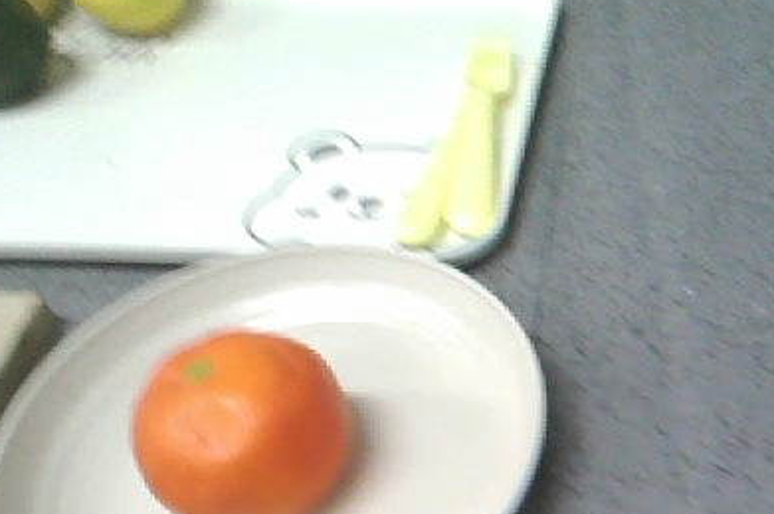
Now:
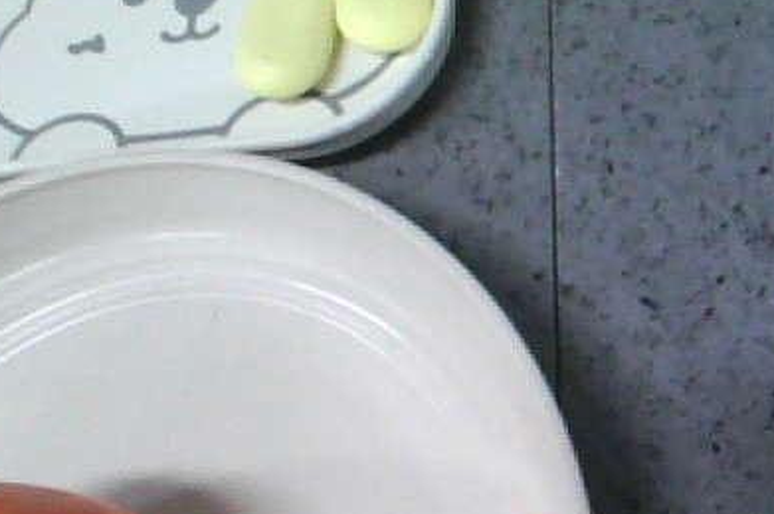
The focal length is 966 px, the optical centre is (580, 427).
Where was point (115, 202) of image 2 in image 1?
[326, 271]
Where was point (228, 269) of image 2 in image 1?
[374, 309]
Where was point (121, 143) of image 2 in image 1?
[323, 256]
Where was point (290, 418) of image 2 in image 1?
[393, 373]
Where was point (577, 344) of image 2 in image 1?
[540, 360]
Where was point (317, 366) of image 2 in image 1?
[411, 353]
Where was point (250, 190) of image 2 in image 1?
[399, 270]
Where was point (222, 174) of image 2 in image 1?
[388, 261]
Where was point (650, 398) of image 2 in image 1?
[571, 383]
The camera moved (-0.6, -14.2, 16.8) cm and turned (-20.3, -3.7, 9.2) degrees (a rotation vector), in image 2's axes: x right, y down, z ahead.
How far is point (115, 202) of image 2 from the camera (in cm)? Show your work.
Match in image 1: (326, 271)
Lens distortion: small
Corrected for the turn = (326, 271) rotated by (20.3, 3.7, -9.2) degrees = (312, -66)
Parallax in y = -66 − 202 = -268 px
Pixels from centre = -66 − 427 = -493 px
Depth = (focal length × move down − pixels from centre × move ahead) / parallax = (966 × (-14.2) − (-493) × 16.8) / (-268) = (-13717.2 − (-8282.4)) / (-268) = -5434.8 / (-268) = 20.3 cm
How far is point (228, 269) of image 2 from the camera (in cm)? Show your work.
Match in image 1: (374, 309)
Lens distortion: small
Corrected for the turn = (374, 309) rotated by (20.3, 3.7, -9.2) degrees = (373, -30)
Parallax in y = -30 − 269 = -299 px
Pixels from centre = -30 − 427 = -457 px
Depth = (focal length × move down − pixels from centre × move ahead) / parallax = (966 × (-14.2) − (-457) × 16.8) / (-299) = (-13717.2 − (-7677.6)) / (-299) = -6039.6 / (-299) = 20.2 cm
